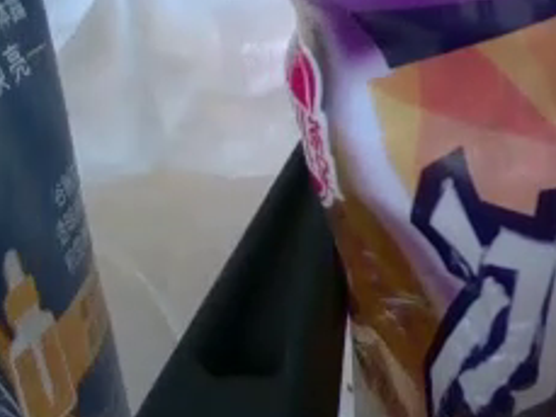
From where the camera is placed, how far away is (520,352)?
0.077 meters

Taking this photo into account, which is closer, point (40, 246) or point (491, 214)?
point (491, 214)

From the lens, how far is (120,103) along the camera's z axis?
0.803 ft

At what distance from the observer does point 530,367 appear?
7.8 cm

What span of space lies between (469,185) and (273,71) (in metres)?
0.183

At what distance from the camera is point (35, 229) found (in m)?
0.151

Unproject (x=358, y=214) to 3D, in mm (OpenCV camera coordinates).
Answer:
(8, 1, 80)

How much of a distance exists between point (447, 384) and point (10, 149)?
0.297 feet

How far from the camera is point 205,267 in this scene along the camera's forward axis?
0.266 meters

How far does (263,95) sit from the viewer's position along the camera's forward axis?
9.98 inches

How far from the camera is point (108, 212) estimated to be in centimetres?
26.0

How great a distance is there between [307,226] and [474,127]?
3.9 centimetres

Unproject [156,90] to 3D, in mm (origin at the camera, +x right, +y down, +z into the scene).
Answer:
(-34, -34, 245)

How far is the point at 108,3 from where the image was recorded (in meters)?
0.228

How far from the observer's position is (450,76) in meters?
0.065

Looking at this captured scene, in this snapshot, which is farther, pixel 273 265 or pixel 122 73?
pixel 122 73

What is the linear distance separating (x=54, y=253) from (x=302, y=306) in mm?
77

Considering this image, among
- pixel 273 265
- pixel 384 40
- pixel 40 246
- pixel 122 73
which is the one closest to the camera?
pixel 384 40

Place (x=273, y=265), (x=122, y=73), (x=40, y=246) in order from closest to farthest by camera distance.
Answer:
(x=273, y=265)
(x=40, y=246)
(x=122, y=73)

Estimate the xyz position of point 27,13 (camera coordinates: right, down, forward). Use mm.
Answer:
(-43, -35, 154)

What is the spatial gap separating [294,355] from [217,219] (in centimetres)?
18.9

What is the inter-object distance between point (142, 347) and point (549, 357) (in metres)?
0.185

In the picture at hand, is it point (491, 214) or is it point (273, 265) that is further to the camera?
point (273, 265)
